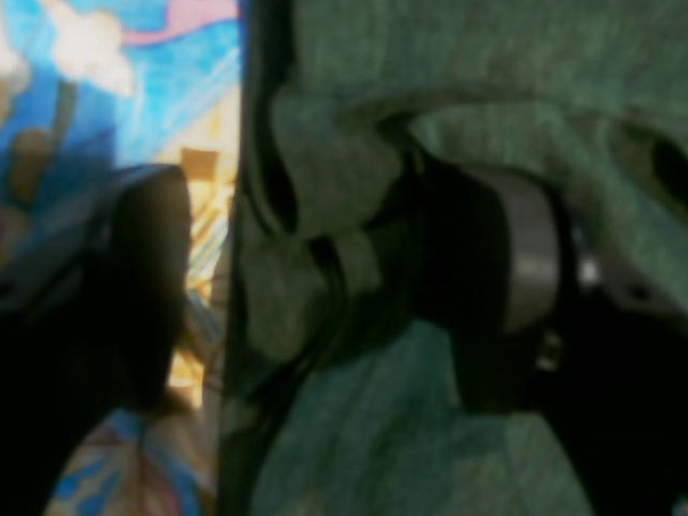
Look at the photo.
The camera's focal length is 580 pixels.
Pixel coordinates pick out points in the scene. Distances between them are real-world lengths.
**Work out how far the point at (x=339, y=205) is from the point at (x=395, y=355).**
4.5 centimetres

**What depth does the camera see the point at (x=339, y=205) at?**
11.0 centimetres

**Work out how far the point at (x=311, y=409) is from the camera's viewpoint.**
13.3 centimetres

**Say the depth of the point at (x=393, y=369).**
13.9 centimetres

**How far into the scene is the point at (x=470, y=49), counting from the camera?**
11.8 centimetres

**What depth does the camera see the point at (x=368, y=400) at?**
13.9 centimetres

